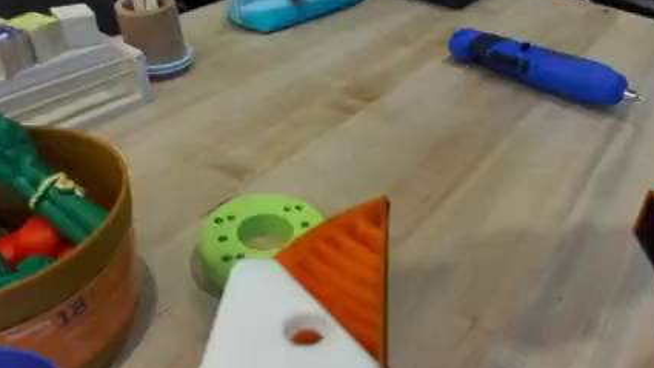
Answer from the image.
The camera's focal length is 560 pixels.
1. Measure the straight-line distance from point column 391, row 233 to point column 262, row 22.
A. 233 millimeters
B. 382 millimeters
B.
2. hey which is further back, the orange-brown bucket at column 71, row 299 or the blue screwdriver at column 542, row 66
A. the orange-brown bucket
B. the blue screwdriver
B.
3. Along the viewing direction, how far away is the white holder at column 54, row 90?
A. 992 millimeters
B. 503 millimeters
B.
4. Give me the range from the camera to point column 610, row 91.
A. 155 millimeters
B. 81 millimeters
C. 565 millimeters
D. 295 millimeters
C.
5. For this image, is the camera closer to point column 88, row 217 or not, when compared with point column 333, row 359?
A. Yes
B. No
B.
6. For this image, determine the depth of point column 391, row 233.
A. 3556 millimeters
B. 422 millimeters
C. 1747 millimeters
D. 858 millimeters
B.
